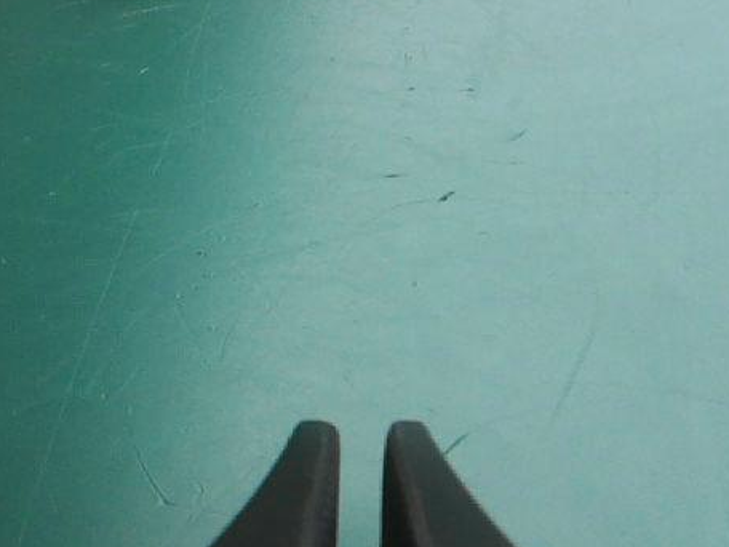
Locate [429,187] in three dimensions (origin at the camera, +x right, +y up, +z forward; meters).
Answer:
(0.021, 0.027, 0.252)

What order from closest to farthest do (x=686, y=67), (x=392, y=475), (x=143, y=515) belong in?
(x=392, y=475) < (x=143, y=515) < (x=686, y=67)

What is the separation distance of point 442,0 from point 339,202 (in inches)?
3.44

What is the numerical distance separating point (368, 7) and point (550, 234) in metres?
0.10

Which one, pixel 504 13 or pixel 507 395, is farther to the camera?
pixel 504 13

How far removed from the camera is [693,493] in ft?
0.72

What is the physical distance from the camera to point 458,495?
9.6cm

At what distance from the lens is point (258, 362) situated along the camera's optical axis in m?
0.23

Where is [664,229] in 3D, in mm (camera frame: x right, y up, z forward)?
(93, 14, 249)

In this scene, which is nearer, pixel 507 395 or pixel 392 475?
pixel 392 475

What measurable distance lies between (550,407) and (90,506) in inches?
5.10

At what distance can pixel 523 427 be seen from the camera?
0.22 meters

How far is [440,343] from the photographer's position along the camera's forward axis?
0.23 m

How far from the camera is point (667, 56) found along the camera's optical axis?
10.78 inches

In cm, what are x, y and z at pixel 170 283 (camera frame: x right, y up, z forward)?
(-5.8, -0.3, 23.6)

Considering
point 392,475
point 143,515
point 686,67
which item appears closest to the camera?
point 392,475

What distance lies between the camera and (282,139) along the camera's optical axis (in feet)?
0.84

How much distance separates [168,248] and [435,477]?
6.32 inches

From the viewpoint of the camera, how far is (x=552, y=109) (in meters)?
0.26

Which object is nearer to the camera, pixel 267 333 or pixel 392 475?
pixel 392 475

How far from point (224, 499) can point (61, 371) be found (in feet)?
0.20

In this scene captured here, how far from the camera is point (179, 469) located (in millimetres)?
216

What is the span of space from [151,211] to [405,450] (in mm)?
162
